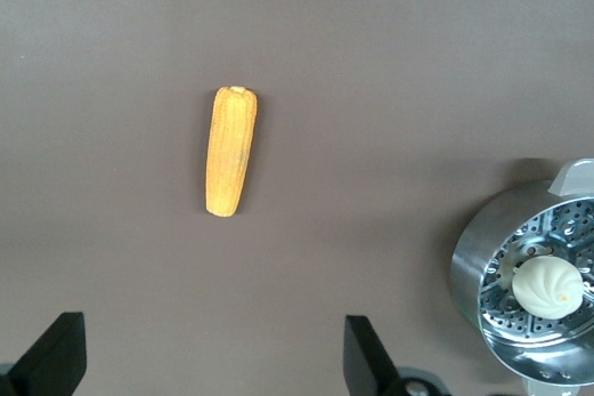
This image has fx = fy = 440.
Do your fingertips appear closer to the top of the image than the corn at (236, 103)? No.
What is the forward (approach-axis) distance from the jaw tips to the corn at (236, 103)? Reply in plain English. About 0.342 m.
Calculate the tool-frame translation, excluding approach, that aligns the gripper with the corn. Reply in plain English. Just 0.001 m to the right and 0.090 m up.
